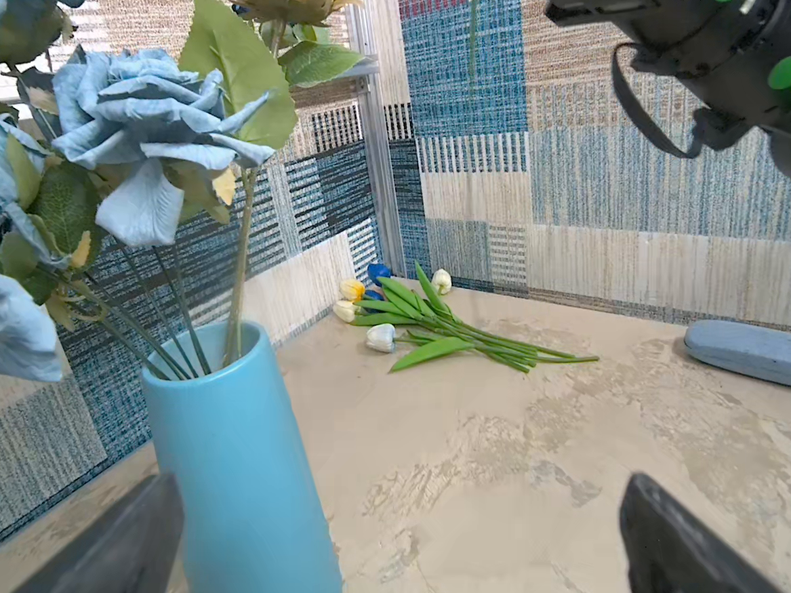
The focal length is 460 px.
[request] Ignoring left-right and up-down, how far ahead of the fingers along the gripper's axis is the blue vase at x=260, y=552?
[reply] 0.106 m
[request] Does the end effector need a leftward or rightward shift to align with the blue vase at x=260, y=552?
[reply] Left
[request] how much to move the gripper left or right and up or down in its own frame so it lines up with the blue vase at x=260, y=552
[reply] Left by 0.079 m / down by 0.193 m
